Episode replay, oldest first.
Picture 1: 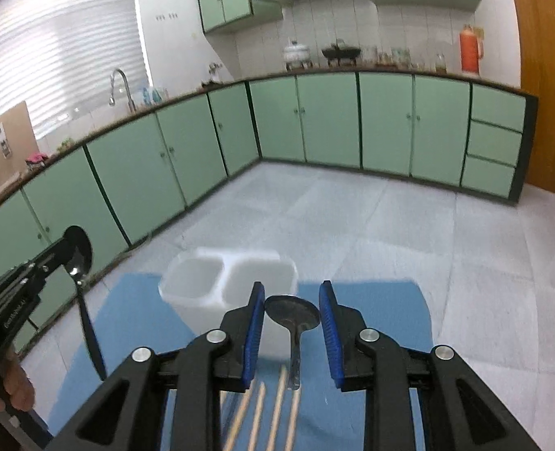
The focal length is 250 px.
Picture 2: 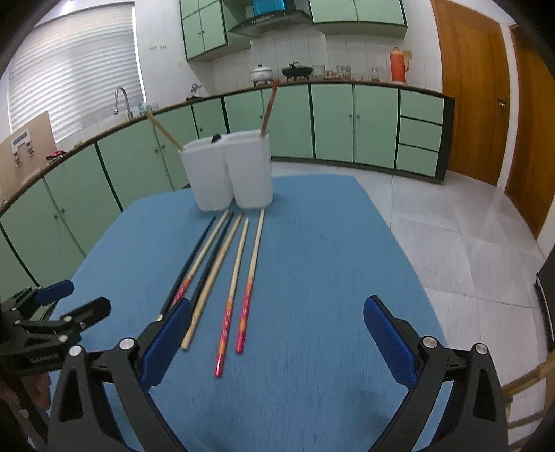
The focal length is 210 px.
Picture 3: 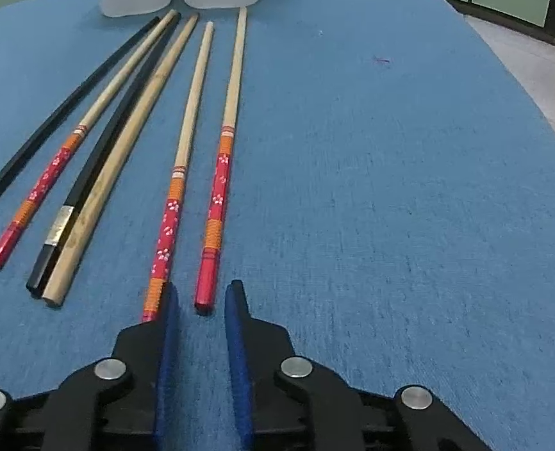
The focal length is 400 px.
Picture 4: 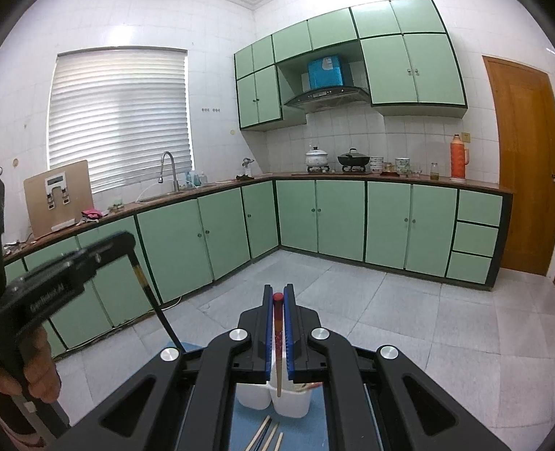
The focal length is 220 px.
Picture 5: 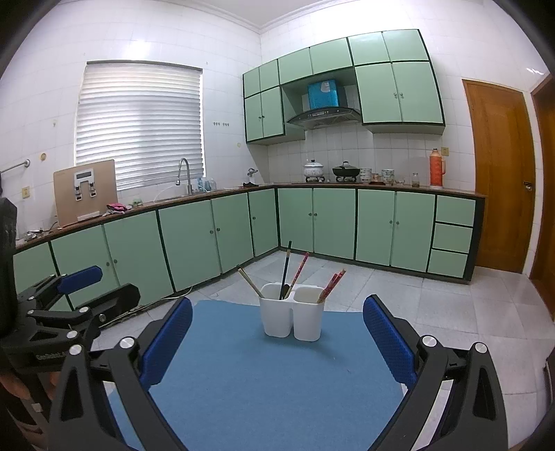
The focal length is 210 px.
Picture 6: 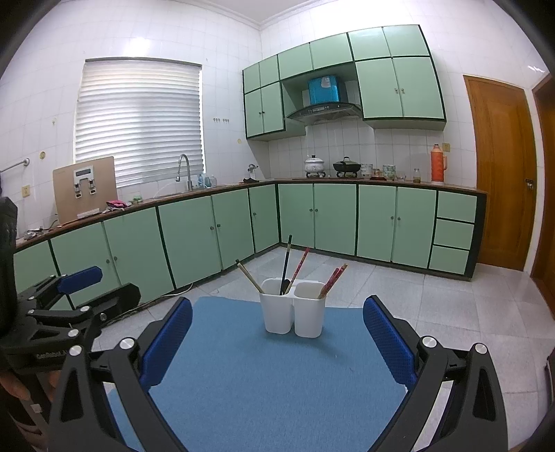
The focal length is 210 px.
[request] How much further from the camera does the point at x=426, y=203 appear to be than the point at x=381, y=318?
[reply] 1.3 m
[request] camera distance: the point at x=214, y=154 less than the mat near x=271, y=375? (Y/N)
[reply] N
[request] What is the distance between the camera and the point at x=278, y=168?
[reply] 2.9 m
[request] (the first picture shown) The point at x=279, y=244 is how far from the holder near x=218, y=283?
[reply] 1.0 m
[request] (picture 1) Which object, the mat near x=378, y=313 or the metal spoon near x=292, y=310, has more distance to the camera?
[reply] the mat
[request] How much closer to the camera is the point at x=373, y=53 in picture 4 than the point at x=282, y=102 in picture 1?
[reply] 0.5 m
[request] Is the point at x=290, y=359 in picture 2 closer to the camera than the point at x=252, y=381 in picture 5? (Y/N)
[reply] Y
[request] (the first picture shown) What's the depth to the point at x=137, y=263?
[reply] 1.3 m
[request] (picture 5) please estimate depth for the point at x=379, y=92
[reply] 1.4 m
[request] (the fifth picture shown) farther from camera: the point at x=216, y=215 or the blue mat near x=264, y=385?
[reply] the point at x=216, y=215
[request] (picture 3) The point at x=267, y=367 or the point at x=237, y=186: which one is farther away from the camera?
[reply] the point at x=237, y=186
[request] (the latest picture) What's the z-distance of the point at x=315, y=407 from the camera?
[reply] 0.3 m
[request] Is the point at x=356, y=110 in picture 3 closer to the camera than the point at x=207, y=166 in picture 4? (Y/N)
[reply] Y
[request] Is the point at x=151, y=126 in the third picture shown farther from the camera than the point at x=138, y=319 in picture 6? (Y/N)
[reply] N
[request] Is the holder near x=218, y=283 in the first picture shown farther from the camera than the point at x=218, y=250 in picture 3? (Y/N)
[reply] Y
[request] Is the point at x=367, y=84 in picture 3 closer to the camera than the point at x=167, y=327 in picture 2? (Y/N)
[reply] N
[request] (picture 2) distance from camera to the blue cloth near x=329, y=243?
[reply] 0.3 m
